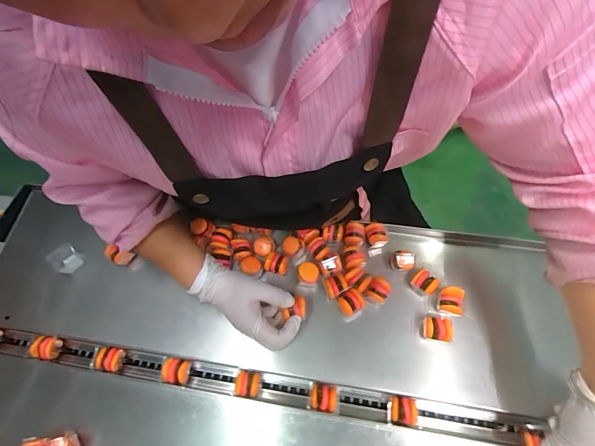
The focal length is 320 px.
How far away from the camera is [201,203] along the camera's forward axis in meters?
0.323

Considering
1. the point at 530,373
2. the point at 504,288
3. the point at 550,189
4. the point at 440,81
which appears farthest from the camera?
the point at 504,288

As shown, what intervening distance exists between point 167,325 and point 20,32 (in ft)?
1.290

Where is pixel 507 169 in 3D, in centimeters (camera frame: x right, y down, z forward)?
(21.8, -5.5, 33.3)

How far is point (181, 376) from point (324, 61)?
16.84 inches

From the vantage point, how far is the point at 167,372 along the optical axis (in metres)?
0.434

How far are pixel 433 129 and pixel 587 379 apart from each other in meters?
0.293

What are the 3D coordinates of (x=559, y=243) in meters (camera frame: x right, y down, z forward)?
(0.266, 0.021, 0.326)

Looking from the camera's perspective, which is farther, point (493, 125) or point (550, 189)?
point (550, 189)

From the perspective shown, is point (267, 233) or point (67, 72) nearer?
point (67, 72)

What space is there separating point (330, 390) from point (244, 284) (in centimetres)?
18.0

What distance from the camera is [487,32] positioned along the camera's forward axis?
0.658ft

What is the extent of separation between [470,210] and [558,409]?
1.167 meters

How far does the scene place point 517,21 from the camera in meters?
0.203

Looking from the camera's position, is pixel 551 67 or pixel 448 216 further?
pixel 448 216

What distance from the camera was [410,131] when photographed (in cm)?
28.4

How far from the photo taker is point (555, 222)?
319 mm

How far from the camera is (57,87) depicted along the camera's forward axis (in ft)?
0.715

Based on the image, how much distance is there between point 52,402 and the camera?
0.798 metres

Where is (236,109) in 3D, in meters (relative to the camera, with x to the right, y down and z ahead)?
(-0.050, -0.093, 0.264)

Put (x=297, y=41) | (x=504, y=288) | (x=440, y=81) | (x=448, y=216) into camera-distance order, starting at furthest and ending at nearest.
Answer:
(x=448, y=216) → (x=504, y=288) → (x=440, y=81) → (x=297, y=41)

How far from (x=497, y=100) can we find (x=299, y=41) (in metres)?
0.162

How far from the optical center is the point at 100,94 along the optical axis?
234mm
